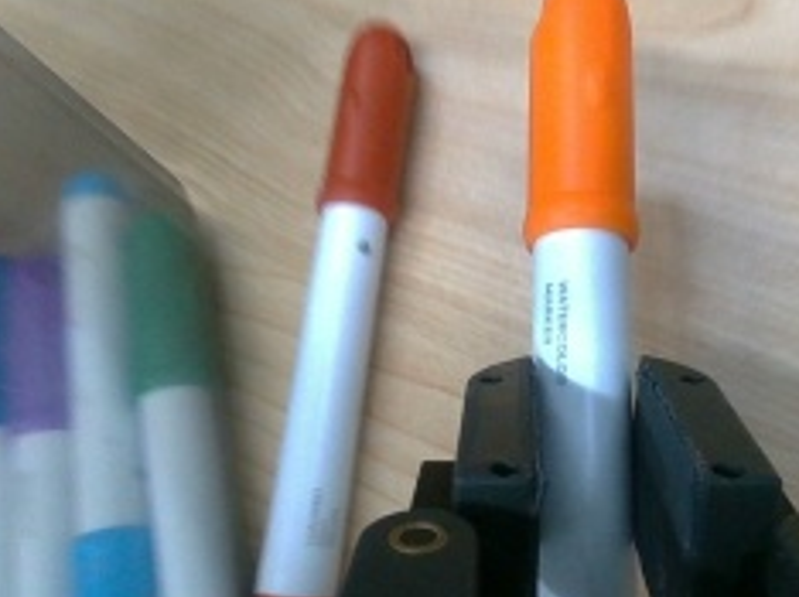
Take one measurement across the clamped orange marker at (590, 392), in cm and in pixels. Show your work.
Actual span ~ 1.2 cm
Edge pixels: (541, 392), (629, 392)
Apparent span = 629 - 541 = 88 px
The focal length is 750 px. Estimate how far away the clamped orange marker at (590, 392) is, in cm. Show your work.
Depth = focal length * actual span / apparent span = 750 * 1.2 / 88 = 10.2 cm
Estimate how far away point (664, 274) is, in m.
0.15
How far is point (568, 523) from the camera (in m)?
0.09
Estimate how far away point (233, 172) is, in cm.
19.0
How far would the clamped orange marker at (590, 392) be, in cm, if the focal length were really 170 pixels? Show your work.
Depth = focal length * actual span / apparent span = 170 * 1.2 / 88 = 2.3 cm
